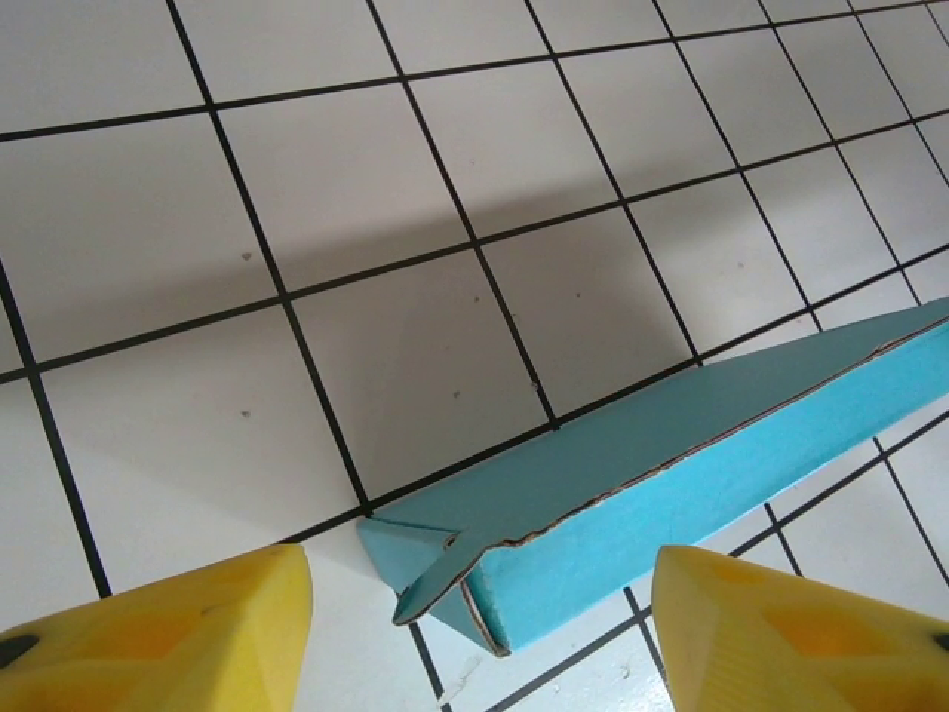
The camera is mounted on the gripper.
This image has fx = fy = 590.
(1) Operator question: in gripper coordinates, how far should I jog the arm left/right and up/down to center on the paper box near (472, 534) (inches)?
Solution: left by 0.1, then down by 1.0
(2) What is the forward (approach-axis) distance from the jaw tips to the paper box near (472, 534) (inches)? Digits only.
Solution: 1.4
